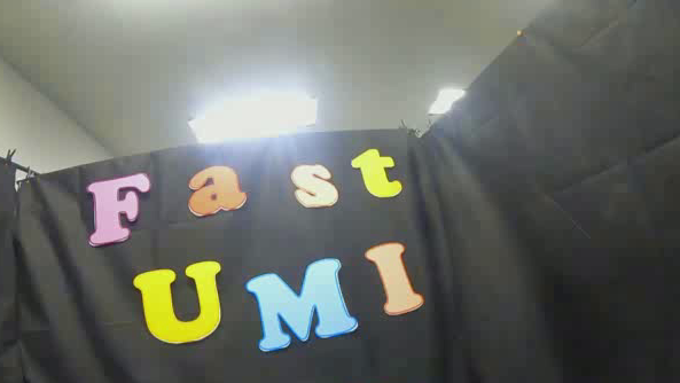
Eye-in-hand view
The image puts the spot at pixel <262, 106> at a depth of 3.42 m.
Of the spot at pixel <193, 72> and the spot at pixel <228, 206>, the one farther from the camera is the spot at pixel <193, 72>.
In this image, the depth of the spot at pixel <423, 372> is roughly 1.17 m.
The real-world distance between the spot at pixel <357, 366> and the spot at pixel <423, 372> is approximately 0.25 m.
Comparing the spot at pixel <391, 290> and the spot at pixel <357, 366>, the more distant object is the spot at pixel <391, 290>.
